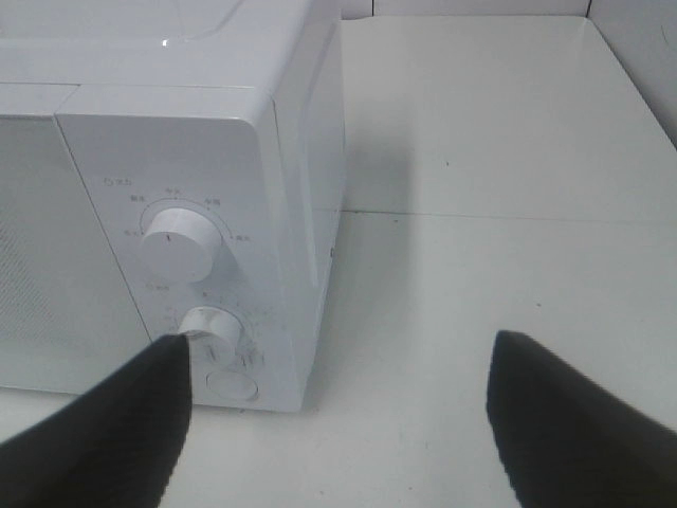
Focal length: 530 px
Query: If someone blew on the round button at (182, 240) from the side facing the middle of the photo, which way would it drift in the image, right or left?
Result: Left
Query: Which edge of the photo, right or left, is the microwave at (172, 140) farther from?
Result: Right
